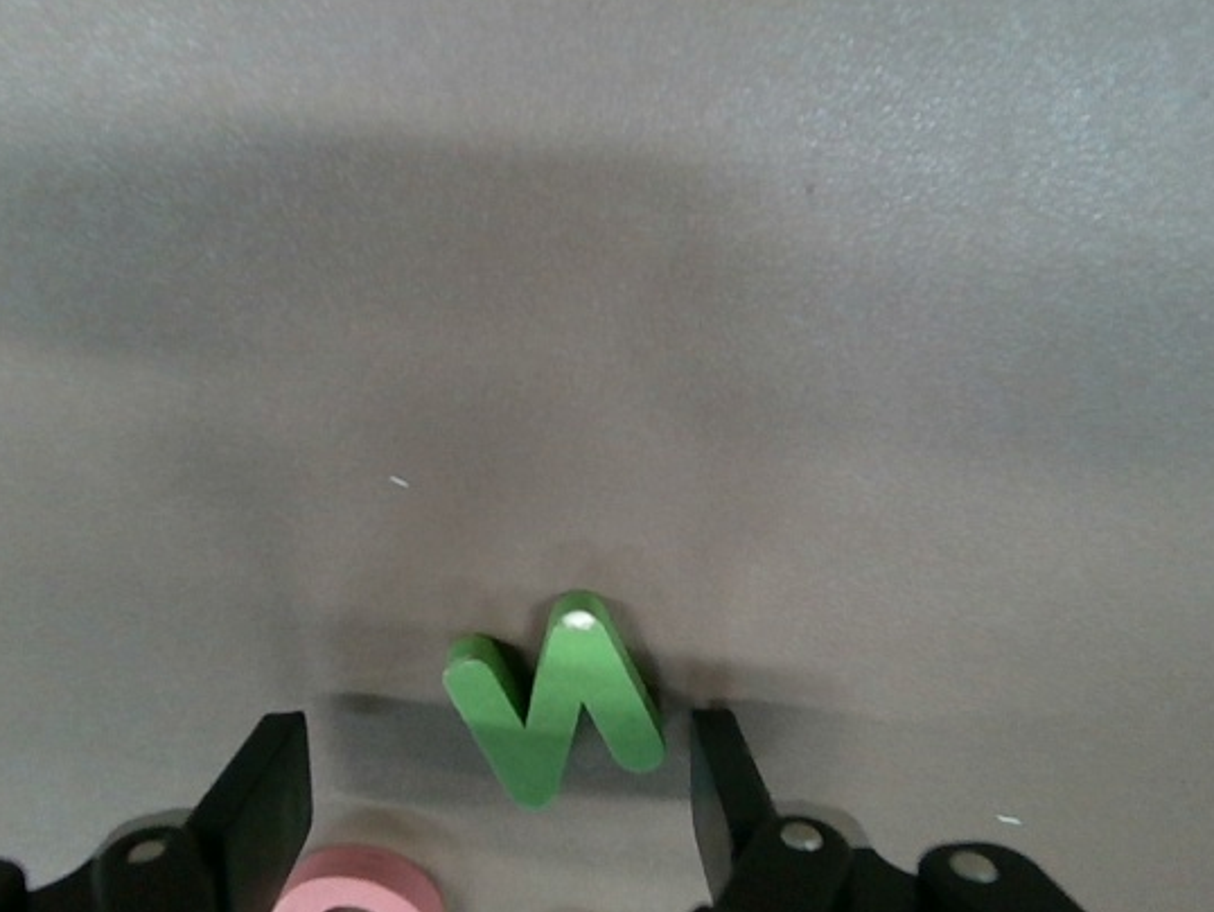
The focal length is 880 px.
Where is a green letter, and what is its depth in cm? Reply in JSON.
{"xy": [556, 698], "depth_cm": 14.8}
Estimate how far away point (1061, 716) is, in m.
0.149
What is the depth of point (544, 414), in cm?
14.2
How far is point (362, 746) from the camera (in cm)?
16.2
